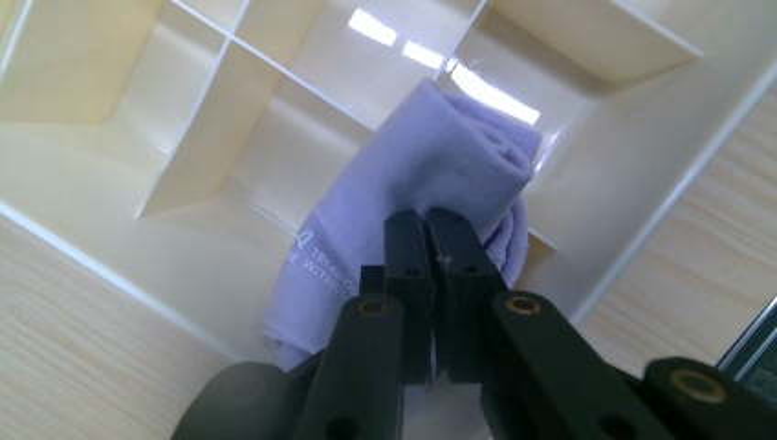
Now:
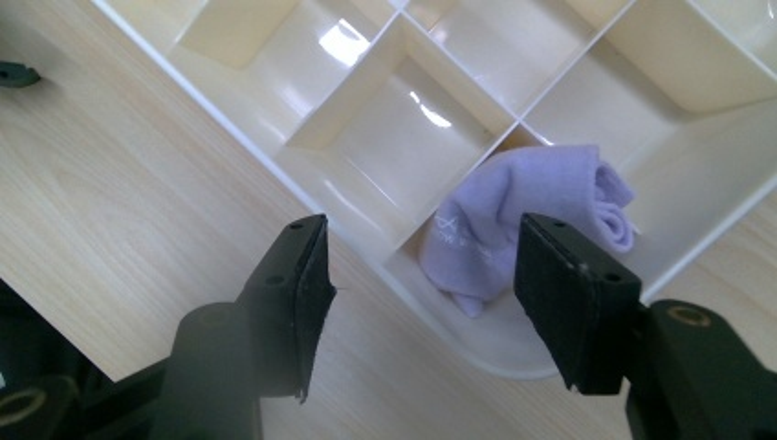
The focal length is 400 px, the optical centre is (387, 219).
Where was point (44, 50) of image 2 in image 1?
out of view
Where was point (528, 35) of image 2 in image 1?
[413, 25]
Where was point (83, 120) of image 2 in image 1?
out of view
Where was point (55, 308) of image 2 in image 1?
out of view
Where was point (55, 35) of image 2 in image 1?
out of view
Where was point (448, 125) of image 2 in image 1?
[345, 143]
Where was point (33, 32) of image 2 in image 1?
out of view
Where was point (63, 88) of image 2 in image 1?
out of view
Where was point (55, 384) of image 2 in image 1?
on the gripper
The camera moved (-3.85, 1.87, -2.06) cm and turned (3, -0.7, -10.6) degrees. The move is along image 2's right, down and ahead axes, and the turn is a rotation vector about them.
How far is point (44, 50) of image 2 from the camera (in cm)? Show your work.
Match in image 1: out of view, so can't triangulate
Depth by eye ~ 21.0 cm
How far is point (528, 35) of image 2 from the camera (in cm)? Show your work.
Match in image 1: (413, 25)
Lens distortion: small
Without the rotation = (413, 25) rotated by (-3, 0.7, 10.6) degrees = (450, 58)
Disparity in x = 450 - 528 = -78 px
Pixels from centre = 450 - 387 = 63 px
Depth = (focal length * move right - pixels from centre * move ahead) / disparity = (400 * (-3.85) - 63 * (-2.06)) / (-78) = (-1540 - (-129.78)) / (-78) = -1410.22 / (-78) = 18.1 cm
